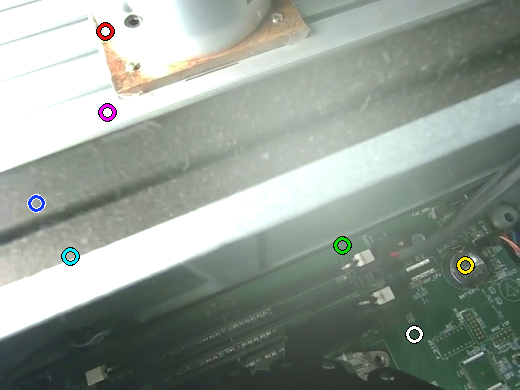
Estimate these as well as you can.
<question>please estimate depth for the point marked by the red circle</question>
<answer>~0.246 m.</answer>
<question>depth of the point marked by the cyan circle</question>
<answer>~0.036 m.</answer>
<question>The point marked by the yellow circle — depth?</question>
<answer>~0.175 m.</answer>
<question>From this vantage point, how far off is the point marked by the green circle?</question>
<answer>~0.186 m.</answer>
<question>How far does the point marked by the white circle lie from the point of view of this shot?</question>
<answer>~0.170 m.</answer>
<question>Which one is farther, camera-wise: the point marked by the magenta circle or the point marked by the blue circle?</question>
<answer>The point marked by the magenta circle.</answer>
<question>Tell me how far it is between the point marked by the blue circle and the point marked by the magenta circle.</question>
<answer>~0.235 m.</answer>
